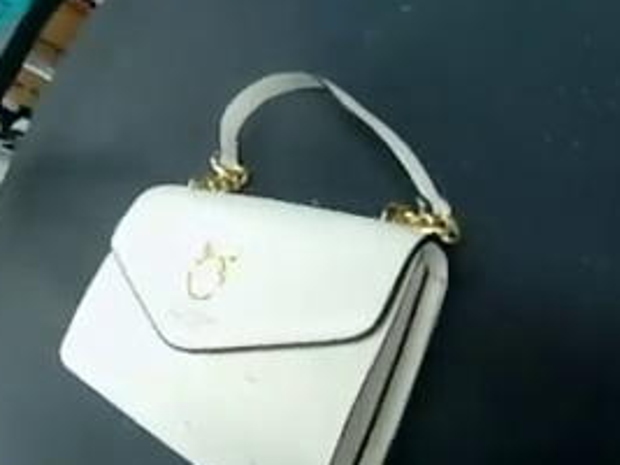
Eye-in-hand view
1. Estimate how far from the lens the surface at [15, 10] is. Use mm.
1129 millimeters
2. Is the surface at [416, 277] farther from the camera than the surface at [128, 33], or is it the other way around?
the surface at [128, 33]
3. Which is at less depth: the surface at [15, 456] or the surface at [26, 40]?
the surface at [15, 456]
4. What is the distance between the camera and the surface at [488, 366]? Use mm.
205 millimeters
5. Estimate the distance that separates the surface at [15, 10] and the surface at [112, 370]. Use mm.
1355 millimeters
